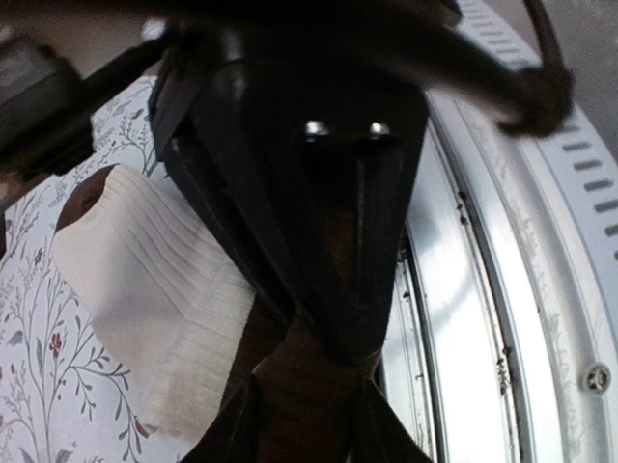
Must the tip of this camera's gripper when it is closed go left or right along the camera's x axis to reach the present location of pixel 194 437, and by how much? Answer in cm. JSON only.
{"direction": "left", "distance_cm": 4.5}

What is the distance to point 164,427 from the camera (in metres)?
0.113

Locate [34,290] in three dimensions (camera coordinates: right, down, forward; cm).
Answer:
(-20.1, 4.7, 18.3)

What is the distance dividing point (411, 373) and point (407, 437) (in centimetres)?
4.1

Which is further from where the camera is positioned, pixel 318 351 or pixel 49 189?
pixel 49 189

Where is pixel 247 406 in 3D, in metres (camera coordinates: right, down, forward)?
(-0.015, 0.046, 0.075)

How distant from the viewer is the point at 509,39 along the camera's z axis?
156 millimetres

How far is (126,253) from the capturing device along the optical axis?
16.2cm

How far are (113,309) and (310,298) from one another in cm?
13.0

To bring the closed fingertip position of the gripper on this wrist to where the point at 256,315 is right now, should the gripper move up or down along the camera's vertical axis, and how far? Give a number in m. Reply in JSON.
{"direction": "up", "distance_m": 0.021}

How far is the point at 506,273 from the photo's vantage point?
10.3 centimetres

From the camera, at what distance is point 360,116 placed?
74 millimetres

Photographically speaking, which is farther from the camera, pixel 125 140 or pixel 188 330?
pixel 125 140

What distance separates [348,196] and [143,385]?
122mm

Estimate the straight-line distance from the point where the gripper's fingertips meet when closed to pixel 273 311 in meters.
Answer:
0.029

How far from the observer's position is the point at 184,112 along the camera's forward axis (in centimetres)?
7.4

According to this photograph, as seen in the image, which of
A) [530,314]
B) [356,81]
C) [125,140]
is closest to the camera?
[356,81]

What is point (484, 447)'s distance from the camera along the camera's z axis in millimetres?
79

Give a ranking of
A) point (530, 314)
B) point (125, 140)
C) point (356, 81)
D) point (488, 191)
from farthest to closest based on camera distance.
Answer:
point (125, 140), point (488, 191), point (530, 314), point (356, 81)

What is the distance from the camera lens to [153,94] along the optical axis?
10.5cm

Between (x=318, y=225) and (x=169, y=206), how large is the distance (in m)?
0.127

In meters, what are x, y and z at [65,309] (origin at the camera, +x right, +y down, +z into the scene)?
(-0.150, 0.051, 0.163)

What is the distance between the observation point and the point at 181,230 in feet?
0.525

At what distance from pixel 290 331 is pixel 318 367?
0.013 m

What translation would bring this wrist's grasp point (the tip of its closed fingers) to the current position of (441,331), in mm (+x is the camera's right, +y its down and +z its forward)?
(46, -16, 9)

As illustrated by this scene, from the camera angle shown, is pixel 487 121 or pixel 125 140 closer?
pixel 487 121

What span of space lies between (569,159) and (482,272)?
7.0cm
